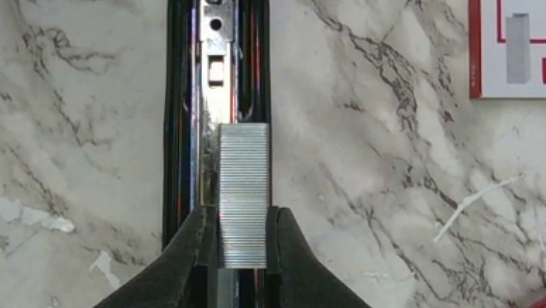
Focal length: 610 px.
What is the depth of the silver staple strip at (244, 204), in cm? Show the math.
True span ≈ 3.7 cm
Edges: (244, 123), (244, 267)
Apparent span = 267 − 123 = 144 px
Depth = focal length × true span / apparent span = 610 × 3.7 / 144 = 15.7 cm
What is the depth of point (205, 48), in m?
0.206
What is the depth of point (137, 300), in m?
0.088
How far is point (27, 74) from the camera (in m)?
0.230
